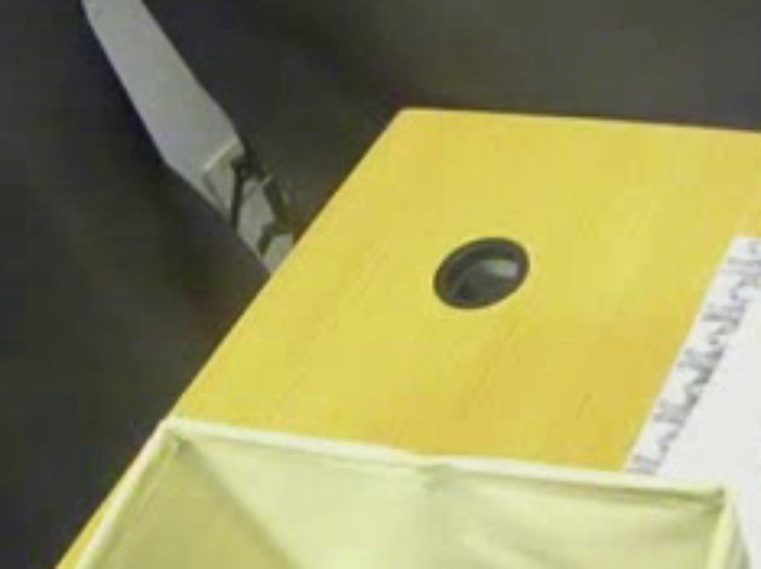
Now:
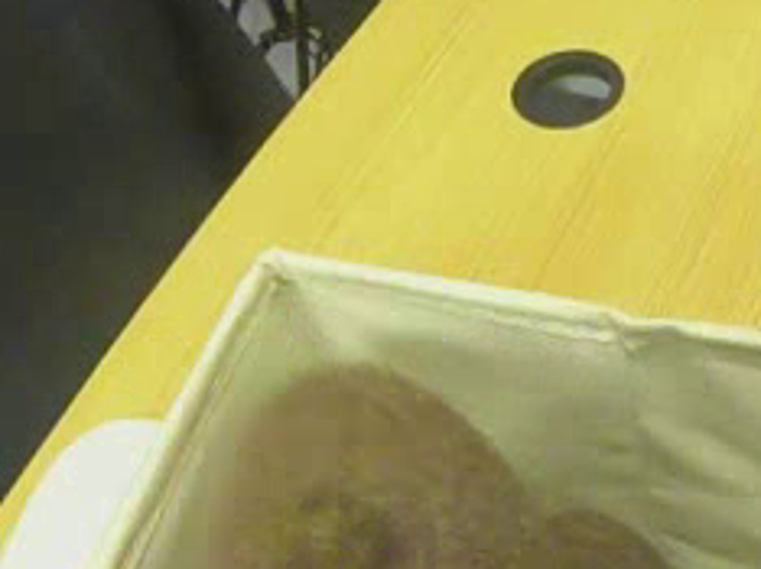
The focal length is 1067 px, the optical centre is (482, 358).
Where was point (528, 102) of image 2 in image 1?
[448, 287]
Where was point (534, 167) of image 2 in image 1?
[449, 345]
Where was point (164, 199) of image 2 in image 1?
[164, 382]
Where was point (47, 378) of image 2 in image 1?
[62, 546]
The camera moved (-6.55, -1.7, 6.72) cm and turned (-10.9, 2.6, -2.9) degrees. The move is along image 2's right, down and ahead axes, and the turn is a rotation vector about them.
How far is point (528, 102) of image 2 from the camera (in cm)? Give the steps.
In image 1: (448, 287)
Lens distortion: too large to triangulate
Depth ≈ 53.0 cm
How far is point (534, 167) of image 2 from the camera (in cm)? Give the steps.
In image 1: (449, 345)
Lens distortion: too large to triangulate
Depth ≈ 50.5 cm
